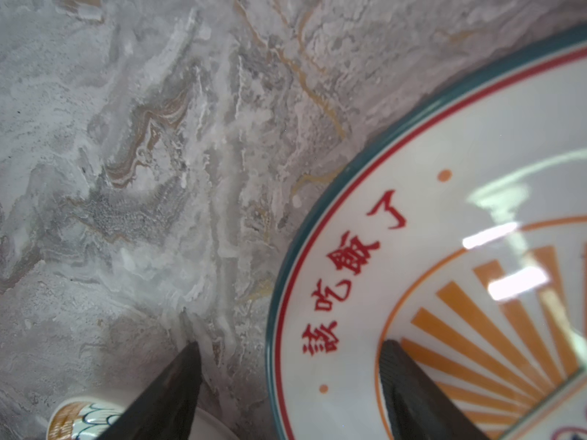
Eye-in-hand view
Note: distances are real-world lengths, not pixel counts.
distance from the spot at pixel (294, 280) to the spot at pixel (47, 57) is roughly 20.0 centimeters
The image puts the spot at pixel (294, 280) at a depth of 9.2 centimeters.
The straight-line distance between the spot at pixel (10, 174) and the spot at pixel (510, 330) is 32.3 centimeters.
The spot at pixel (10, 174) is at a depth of 19.2 centimeters.
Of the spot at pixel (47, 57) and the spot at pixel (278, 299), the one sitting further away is the spot at pixel (47, 57).
